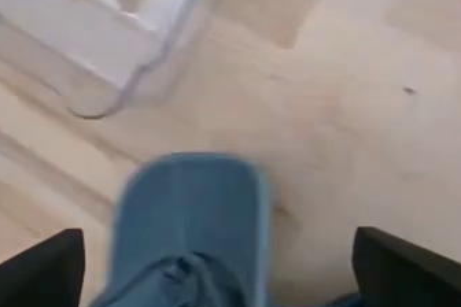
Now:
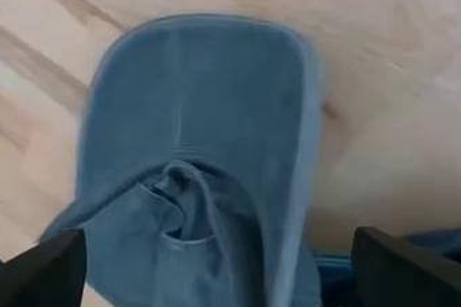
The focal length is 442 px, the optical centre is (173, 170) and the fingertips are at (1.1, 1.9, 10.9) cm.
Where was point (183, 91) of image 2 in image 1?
[183, 203]
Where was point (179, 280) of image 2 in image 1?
out of view
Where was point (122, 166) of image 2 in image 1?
[143, 258]
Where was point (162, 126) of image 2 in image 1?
[170, 228]
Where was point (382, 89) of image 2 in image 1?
[313, 195]
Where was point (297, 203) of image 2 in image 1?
[261, 277]
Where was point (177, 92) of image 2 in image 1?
[180, 204]
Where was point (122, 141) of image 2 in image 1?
[142, 240]
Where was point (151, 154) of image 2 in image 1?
[164, 248]
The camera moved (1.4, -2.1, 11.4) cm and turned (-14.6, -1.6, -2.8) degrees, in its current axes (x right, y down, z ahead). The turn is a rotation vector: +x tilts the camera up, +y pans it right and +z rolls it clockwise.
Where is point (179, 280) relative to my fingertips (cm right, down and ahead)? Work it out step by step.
Same point in image 1: out of view, so can't triangulate
Depth ≈ 27.7 cm
Right of the camera = (x - centre x) * depth / focal length = (179 - 173) * 27.7 / 442 = 0.4 cm
Down from the camera = (y - centre y) * depth / focal length = (280 - 170) * 27.7 / 442 = 6.9 cm
From the fingertips = (right, down, depth) - fingertips = (0.4, 6.9, 27.7) - (1.1, 1.9, 10.9) = (-0.7, 5.0, 16.8) cm
Between the fingers? no
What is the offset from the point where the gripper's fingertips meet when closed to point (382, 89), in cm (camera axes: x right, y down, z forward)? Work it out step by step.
Same point in image 1: (313, 195)
Lens distortion: small
With the camera's turn undone = (313, 195) rotated by (14.6, 1.6, 2.8) degrees = (331, 88)
Disparity in x = 331 - 382 = -51 px
Pixels from centre = 331 - 173 = 158 px
Depth = (focal length * move right - pixels from centre * move ahead) / disparity = (442 * 1.4 - 158 * 11.4) / (-51) = (618.8 - 1801.2) / (-51) = -1182.4 / (-51) = 23.2 cm
Right of the camera = (x - centre x) * depth / focal length = (382 - 173) * 23.2 / 442 = 11.0 cm
Down from the camera = (y - centre y) * depth / focal length = (89 - 170) * 23.2 / 442 = -4.3 cm
From the fingertips = (right, down, depth) - fingertips = (11.0, -4.3, 23.2) - (1.1, 1.9, 10.9) = (9.9, -6.2, 12.3) cm
Between the fingers? no
